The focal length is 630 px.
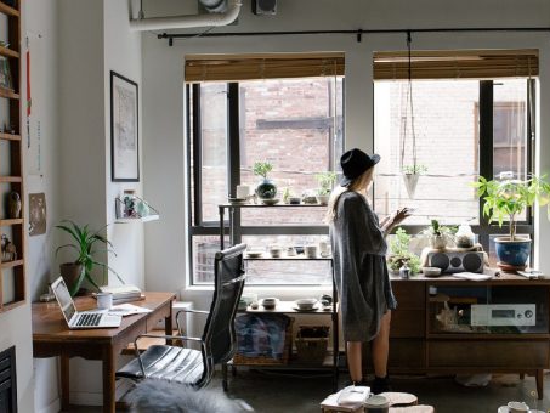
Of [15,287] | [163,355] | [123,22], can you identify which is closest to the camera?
[15,287]

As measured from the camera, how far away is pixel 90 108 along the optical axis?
391cm

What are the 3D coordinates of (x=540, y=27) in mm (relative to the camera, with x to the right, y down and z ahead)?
(1853, -1248, 4363)

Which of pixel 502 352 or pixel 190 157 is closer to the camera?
pixel 502 352

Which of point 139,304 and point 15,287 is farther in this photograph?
point 139,304

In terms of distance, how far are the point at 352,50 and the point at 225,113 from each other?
1.05 metres

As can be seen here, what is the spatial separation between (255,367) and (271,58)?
2153 mm

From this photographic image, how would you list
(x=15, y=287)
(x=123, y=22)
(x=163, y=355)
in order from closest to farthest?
(x=15, y=287) → (x=163, y=355) → (x=123, y=22)

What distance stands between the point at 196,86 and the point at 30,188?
5.28 feet

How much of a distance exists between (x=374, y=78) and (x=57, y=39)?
2102 mm

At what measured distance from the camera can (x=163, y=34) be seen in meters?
4.56

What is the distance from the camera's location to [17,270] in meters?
2.48

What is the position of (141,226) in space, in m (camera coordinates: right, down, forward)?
(-0.96, 0.14, 4.62)

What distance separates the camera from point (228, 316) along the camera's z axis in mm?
3443

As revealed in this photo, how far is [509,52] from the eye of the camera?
440cm

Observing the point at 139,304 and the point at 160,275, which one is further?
the point at 160,275

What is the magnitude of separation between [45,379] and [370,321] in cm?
192

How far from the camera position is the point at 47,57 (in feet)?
12.5

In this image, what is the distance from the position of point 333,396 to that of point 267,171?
2008mm

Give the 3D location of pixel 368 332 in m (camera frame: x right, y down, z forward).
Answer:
(0.55, 0.74, 3.73)

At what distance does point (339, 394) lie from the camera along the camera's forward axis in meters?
2.64

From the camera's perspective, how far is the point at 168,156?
4.63 metres

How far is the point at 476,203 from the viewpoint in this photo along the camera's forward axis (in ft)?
15.1
